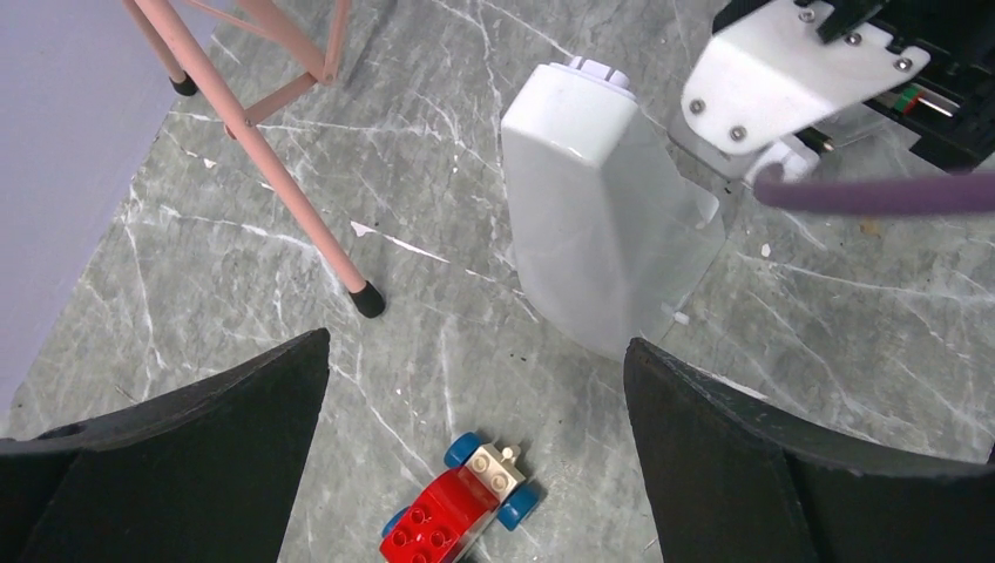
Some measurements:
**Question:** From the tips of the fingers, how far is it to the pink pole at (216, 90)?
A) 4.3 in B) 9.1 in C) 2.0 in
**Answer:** B) 9.1 in

